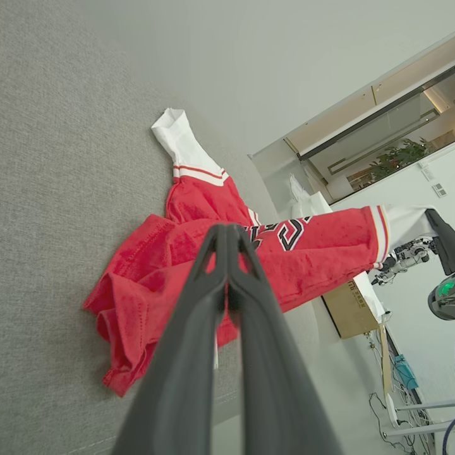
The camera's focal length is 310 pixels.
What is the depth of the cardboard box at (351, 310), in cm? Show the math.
Physical size: about 25.9 cm
Edge pixels: (333, 320), (368, 302)
Size in pixels = sqrt((368 - 333)^2 + (320 - 302)^2) = 39 px
Depth = focal length * physical size / size in pixels = 310 * 25.9 / 39 = 205.9 cm
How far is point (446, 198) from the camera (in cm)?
337.3
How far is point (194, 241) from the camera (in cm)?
27.0
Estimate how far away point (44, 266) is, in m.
0.191
